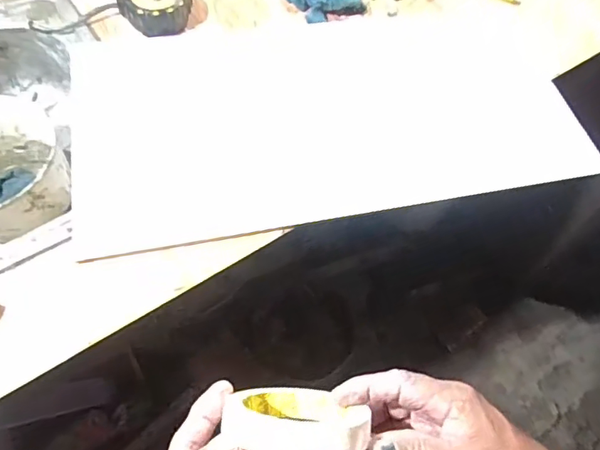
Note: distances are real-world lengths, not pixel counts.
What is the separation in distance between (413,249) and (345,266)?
8.41 inches

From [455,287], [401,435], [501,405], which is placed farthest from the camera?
[455,287]

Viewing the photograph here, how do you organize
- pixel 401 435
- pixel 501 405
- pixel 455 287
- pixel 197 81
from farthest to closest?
1. pixel 455 287
2. pixel 501 405
3. pixel 197 81
4. pixel 401 435

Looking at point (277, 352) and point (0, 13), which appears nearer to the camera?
point (0, 13)

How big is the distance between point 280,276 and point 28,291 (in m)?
0.99

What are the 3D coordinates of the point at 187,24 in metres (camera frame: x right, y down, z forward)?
(-0.153, -0.274, 0.659)

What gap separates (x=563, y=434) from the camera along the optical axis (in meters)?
1.27

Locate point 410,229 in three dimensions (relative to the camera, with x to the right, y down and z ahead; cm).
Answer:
(33.4, 1.2, 147.1)

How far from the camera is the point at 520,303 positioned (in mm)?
1420

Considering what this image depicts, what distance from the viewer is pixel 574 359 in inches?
54.39

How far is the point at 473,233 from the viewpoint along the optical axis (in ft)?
4.74

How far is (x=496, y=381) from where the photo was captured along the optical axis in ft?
4.42

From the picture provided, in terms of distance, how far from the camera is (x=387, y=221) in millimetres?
1472

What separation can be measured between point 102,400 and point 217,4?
3.411ft

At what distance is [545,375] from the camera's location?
1.32 meters

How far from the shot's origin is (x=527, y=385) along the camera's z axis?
4.302 feet

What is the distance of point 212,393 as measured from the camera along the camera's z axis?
0.34 metres

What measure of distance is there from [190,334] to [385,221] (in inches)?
25.83

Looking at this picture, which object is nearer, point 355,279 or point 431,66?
point 431,66

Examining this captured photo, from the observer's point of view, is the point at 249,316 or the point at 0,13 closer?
the point at 0,13

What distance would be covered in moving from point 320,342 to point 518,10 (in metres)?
1.00

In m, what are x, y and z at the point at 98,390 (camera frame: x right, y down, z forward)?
(-0.517, 0.423, 1.266)

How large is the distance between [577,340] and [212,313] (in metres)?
1.05
